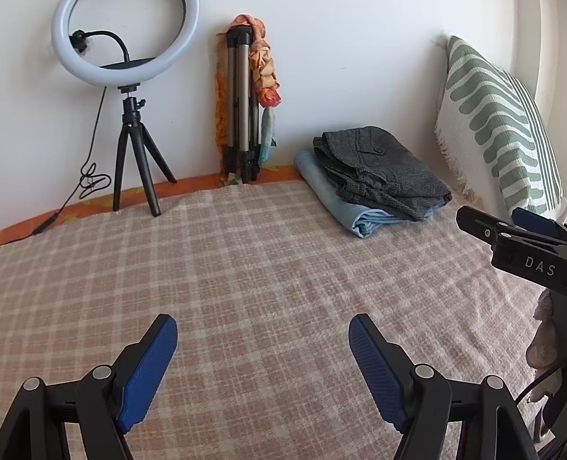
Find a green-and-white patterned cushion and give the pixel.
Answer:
(496, 130)

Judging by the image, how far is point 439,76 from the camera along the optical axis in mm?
582

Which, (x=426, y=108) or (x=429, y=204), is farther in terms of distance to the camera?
(x=426, y=108)

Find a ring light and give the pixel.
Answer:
(126, 20)

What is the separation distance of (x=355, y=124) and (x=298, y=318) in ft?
1.630

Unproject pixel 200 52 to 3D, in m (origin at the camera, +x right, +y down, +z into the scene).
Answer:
(-0.142, -0.322, 0.393)

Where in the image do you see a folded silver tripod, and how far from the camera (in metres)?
(240, 103), 0.417 metres

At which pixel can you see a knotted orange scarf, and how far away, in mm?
(264, 68), 395 mm

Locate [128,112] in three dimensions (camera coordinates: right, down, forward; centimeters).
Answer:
(-24.5, -19.5, 35.3)

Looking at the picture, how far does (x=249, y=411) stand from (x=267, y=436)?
0.028 metres

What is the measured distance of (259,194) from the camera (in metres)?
0.476

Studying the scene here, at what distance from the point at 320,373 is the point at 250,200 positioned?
311 mm

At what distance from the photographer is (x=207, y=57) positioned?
404 mm

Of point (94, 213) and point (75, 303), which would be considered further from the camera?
point (94, 213)

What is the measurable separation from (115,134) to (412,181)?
1.791 ft

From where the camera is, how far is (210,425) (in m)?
0.176

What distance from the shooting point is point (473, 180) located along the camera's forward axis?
0.546 metres

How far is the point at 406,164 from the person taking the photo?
0.452 metres

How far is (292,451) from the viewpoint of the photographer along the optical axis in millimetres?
164

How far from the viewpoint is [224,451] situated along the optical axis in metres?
0.158

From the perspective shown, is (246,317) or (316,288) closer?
(246,317)
